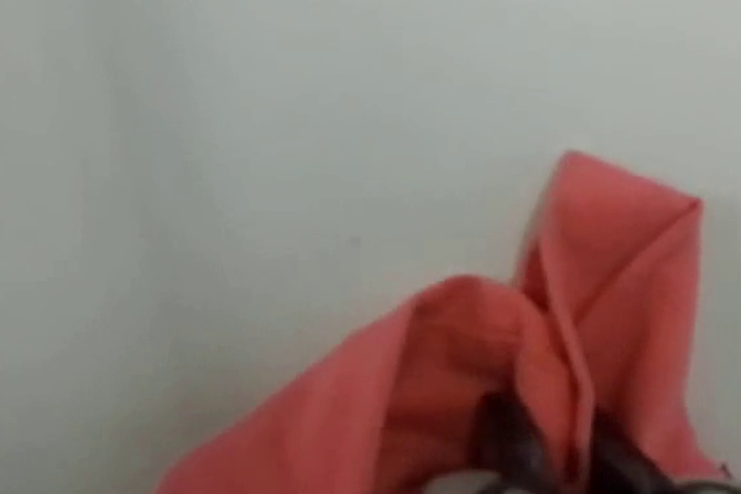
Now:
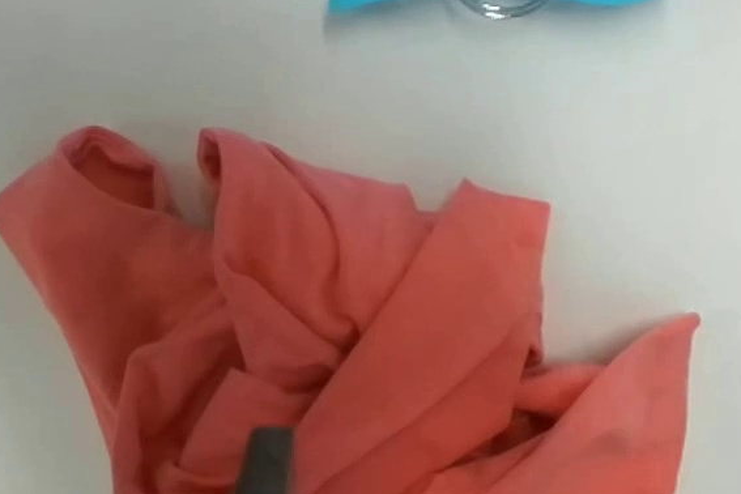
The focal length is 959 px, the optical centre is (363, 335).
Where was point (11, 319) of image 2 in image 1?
out of view
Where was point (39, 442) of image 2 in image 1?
out of view
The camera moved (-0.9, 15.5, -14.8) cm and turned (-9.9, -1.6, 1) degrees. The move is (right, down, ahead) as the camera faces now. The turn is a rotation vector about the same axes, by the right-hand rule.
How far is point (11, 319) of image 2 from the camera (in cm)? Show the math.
In image 1: out of view, so can't triangulate
Depth by eye: about 43.8 cm
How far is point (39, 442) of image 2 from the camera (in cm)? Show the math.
In image 1: out of view, so can't triangulate
Depth by eye: about 47.2 cm
